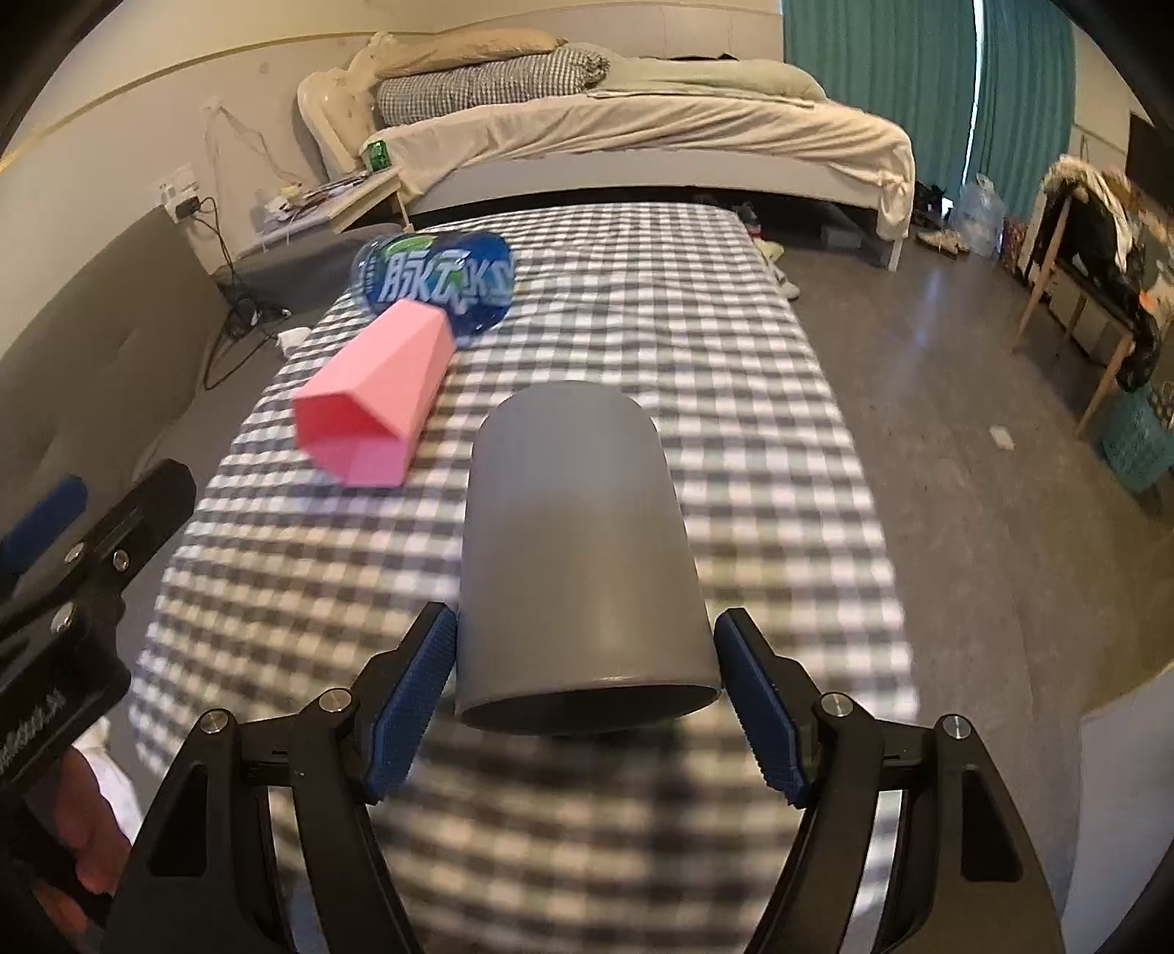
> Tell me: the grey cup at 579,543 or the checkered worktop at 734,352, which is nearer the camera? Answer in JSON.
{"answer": "grey cup"}
